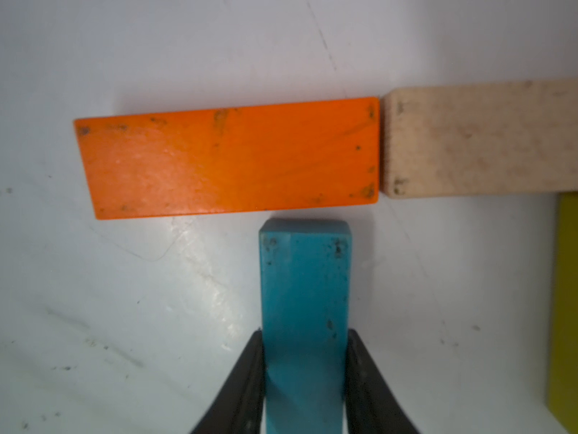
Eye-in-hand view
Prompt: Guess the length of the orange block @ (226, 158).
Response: 8.7 cm.

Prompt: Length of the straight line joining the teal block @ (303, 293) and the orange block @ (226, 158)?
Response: 4.4 cm.

